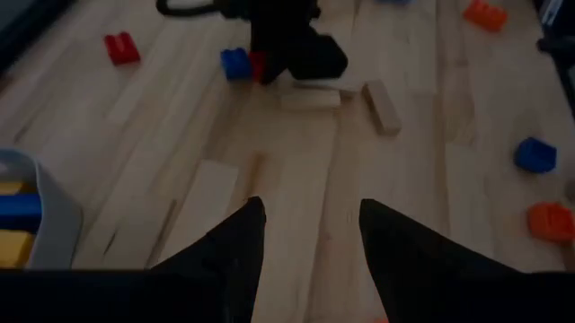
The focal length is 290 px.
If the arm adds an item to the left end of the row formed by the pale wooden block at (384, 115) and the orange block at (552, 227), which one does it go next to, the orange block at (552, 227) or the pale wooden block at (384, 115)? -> the pale wooden block
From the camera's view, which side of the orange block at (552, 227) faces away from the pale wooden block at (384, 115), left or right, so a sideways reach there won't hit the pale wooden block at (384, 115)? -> right
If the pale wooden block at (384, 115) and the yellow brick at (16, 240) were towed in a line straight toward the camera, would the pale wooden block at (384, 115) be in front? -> no
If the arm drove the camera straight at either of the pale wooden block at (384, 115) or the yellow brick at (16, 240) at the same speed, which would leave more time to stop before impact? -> the pale wooden block
